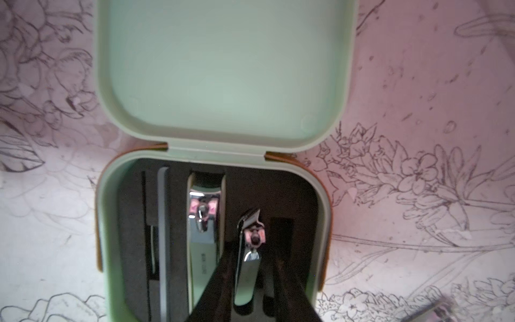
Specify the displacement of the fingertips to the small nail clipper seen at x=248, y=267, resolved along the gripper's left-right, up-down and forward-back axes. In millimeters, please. Travel 3 mm left, 5 mm down and 0 mm back.
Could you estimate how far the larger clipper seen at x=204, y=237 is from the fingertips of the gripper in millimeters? That's about 29 mm.
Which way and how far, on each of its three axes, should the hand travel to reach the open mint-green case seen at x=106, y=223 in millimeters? To get to the open mint-green case seen at x=106, y=223: 77 mm left, 17 mm up and 6 mm forward.
